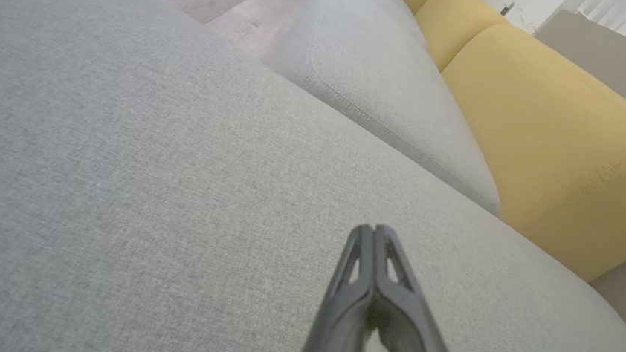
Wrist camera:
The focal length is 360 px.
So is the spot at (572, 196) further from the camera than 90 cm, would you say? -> No
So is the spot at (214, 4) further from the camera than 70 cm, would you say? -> Yes
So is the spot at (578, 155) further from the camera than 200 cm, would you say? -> No
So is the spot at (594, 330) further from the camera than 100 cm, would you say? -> No
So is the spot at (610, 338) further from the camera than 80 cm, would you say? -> No
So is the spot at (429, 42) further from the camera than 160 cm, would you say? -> Yes
